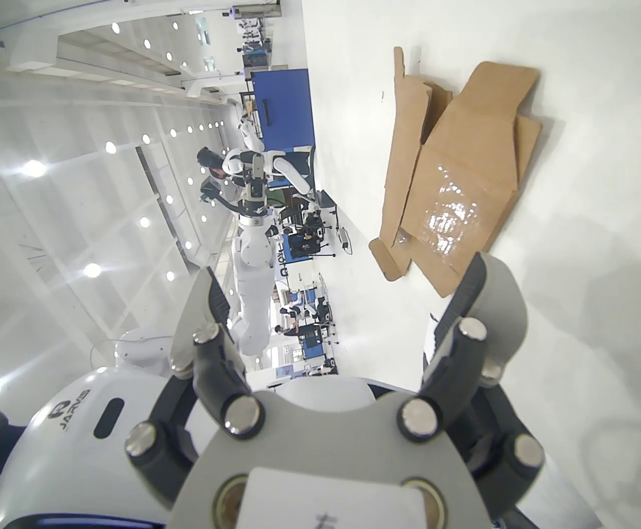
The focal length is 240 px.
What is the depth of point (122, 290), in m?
4.282
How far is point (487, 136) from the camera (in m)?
0.143
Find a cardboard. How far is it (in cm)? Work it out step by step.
Position in the image: (452, 190)
Edge pixels: (441, 295), (469, 79)
Apparent size = sqrt((469 - 441)^2 + (295 - 79)^2) = 218 px
Actual size ≈ 16.3 cm
Distance from the camera = focal length * actual size / apparent size = 240 * 16.3 / 218 = 17.9 cm
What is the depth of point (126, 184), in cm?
452.8
